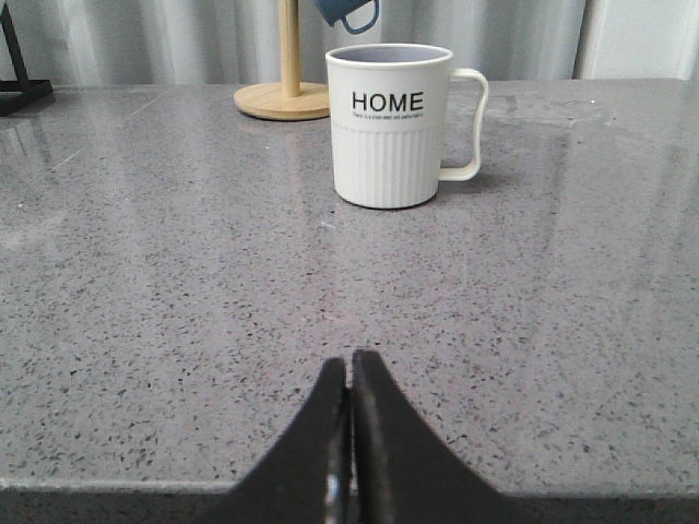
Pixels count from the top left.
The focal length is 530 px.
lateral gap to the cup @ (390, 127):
right by 2.5 centimeters
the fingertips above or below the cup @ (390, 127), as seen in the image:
below
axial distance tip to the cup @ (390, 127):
23.1 centimeters
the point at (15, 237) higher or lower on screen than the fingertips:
higher
